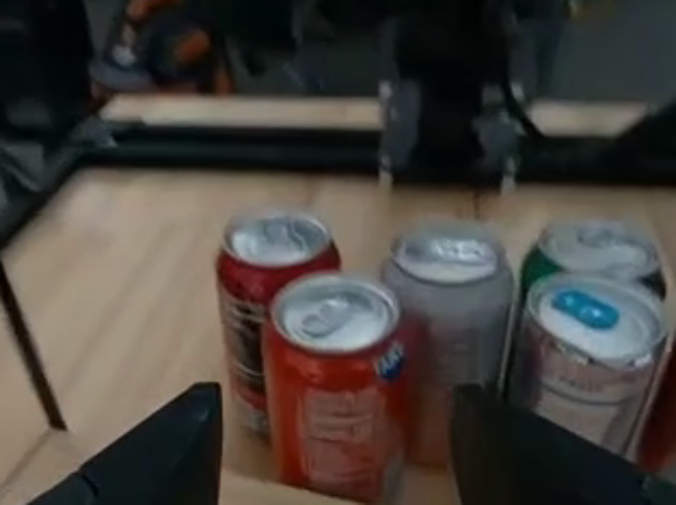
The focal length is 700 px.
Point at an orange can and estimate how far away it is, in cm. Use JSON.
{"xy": [340, 387], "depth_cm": 28.8}
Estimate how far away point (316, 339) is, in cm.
28.8
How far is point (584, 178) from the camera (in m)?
0.625
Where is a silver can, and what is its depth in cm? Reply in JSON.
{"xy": [592, 331], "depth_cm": 26.7}
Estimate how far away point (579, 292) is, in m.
0.285
